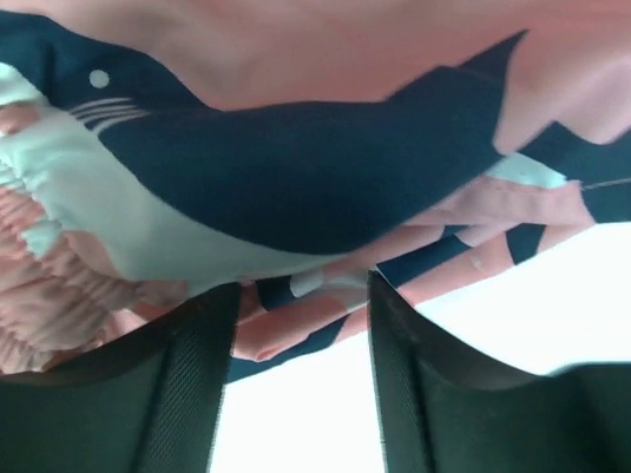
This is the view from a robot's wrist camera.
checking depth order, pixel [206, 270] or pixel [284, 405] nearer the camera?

pixel [206, 270]

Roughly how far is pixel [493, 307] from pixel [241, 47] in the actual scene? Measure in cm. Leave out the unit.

12.9

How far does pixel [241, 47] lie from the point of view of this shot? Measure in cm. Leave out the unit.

10.6

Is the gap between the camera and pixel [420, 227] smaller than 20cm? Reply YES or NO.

YES

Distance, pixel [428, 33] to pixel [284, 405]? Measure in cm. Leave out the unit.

15.5

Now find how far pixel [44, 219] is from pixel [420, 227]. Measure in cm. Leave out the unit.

9.4

